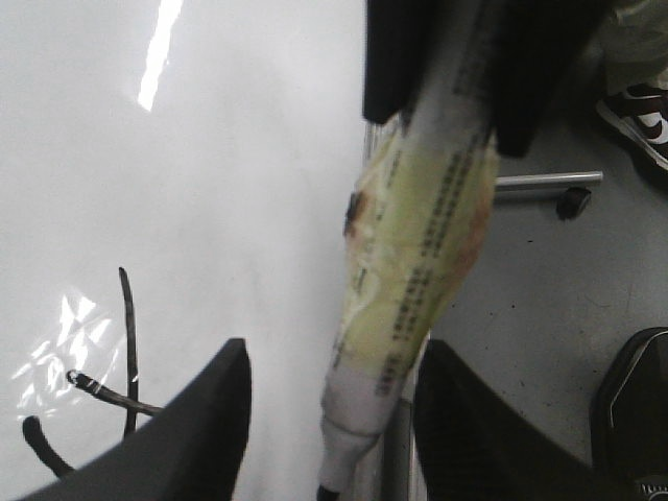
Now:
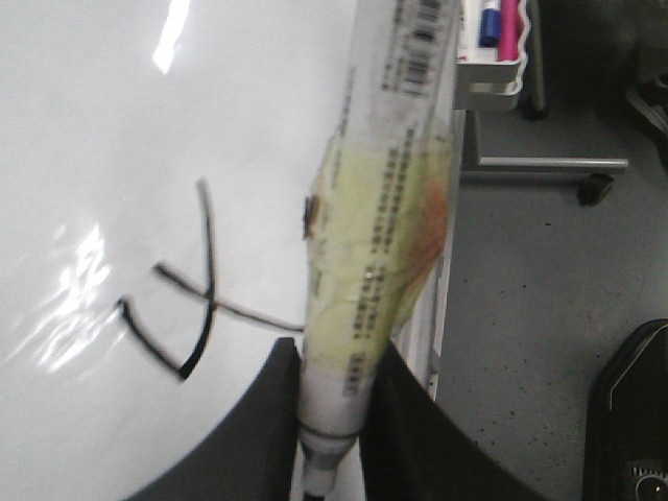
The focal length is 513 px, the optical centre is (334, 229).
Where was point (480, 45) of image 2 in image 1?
hidden
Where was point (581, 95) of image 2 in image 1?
[551, 111]
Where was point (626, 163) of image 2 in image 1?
[601, 174]
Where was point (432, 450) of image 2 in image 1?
on the gripper
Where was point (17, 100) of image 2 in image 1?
out of view
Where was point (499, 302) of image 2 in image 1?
[490, 324]
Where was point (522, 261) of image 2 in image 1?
[509, 280]
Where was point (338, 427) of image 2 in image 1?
moved
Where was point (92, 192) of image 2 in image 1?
out of view
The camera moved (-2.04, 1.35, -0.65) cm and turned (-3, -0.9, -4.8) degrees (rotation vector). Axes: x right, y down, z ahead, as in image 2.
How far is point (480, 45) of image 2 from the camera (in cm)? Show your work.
Same point in image 1: hidden, so can't triangulate
Estimated depth ≈ 45.3 cm
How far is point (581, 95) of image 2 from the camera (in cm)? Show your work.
Same point in image 1: (551, 111)
Lens distortion: small
With the camera's turn undone = (551, 111) rotated by (3, 0.9, 4.8) degrees = (574, 101)
Shift in x = 574 - 581 = -7 px, too small to triangulate
Estimated depth ≈ 114.2 cm
